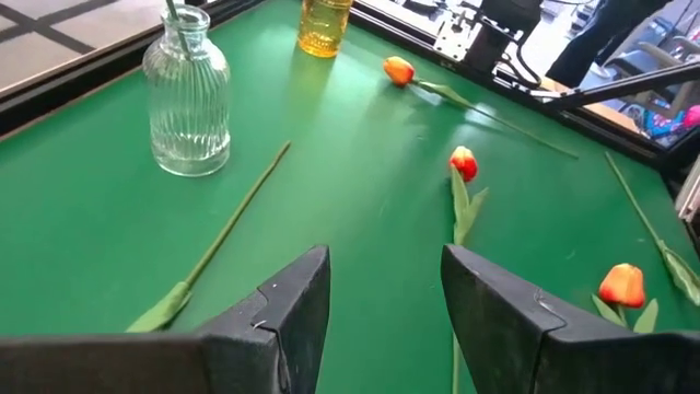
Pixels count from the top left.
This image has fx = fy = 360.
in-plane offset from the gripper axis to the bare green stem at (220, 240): 11.6 centimetres to the left, 7.0 centimetres down
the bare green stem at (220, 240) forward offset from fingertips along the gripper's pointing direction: 15.5 centimetres
